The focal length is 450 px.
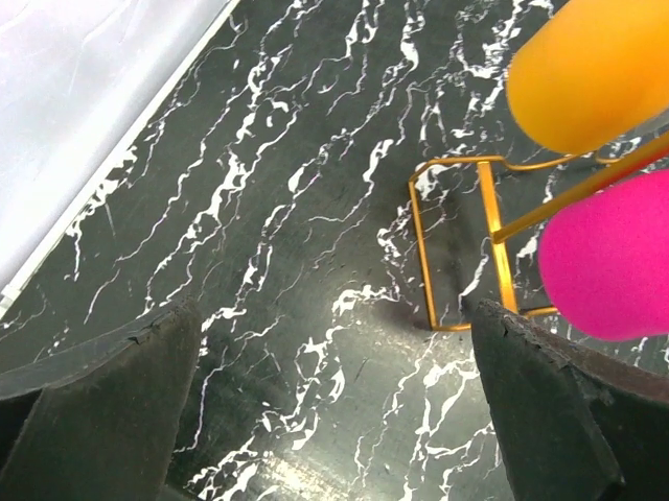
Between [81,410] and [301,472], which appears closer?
[81,410]

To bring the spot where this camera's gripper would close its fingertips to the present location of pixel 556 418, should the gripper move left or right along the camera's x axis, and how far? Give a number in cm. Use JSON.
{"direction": "right", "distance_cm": 4.4}

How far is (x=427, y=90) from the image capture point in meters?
0.471

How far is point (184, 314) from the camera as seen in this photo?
0.137 meters

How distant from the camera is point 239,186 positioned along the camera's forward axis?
0.429 m

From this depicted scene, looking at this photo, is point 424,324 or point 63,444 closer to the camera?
point 63,444

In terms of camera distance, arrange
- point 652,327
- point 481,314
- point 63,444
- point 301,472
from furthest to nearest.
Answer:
point 301,472 → point 652,327 → point 481,314 → point 63,444

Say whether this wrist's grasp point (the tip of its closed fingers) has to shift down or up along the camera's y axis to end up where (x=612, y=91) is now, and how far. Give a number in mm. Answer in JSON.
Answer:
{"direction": "up", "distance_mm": 100}

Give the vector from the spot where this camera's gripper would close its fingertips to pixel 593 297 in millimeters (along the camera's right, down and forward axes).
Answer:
(133, 5, 78)

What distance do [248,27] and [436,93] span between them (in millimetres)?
205

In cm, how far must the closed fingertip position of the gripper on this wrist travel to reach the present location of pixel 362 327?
27.3

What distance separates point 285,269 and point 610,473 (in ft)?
1.181

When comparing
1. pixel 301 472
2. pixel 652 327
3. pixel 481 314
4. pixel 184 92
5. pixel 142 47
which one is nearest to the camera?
pixel 481 314

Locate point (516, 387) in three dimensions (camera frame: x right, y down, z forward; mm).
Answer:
(45, 34, 109)

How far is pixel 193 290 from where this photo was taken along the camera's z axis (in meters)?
0.406

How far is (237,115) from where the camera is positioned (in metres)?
0.442

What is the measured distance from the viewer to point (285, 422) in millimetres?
393

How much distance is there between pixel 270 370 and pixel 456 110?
321 millimetres

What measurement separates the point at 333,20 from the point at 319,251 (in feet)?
0.813

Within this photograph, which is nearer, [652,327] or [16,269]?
[652,327]

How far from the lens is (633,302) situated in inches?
8.28

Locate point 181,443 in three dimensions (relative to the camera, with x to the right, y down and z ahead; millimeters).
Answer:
(-129, 163, 381)

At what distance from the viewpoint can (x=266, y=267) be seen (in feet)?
1.369

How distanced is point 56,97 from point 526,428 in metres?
0.396

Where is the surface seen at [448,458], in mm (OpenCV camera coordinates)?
(103, 188, 402)

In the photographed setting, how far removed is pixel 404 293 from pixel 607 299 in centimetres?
21.8

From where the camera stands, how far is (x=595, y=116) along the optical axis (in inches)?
9.36
